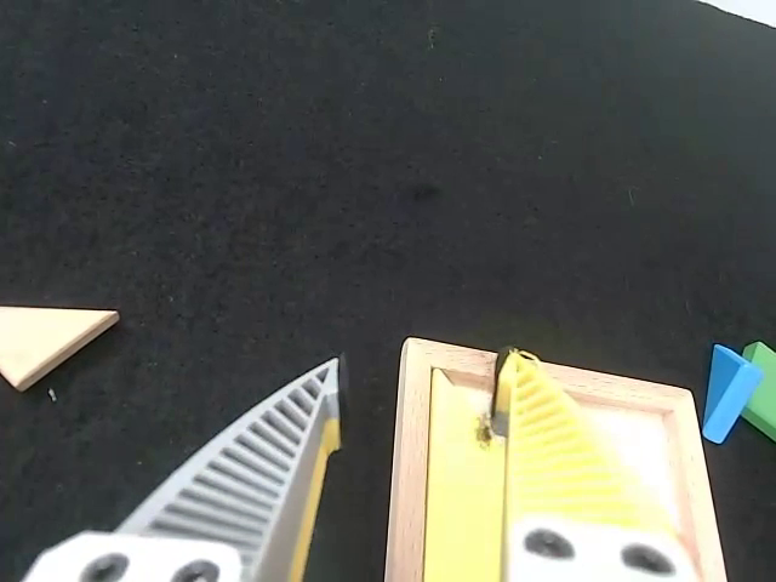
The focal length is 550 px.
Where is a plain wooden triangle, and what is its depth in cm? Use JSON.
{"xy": [39, 336], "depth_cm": 17.0}
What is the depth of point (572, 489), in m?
0.10
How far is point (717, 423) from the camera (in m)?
0.22
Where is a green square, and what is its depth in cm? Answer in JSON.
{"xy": [760, 406], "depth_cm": 22.6}
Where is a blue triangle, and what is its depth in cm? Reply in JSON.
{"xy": [734, 376], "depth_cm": 22.4}
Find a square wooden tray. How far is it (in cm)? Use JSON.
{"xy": [650, 421], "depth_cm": 21.5}
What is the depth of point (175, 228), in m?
0.20
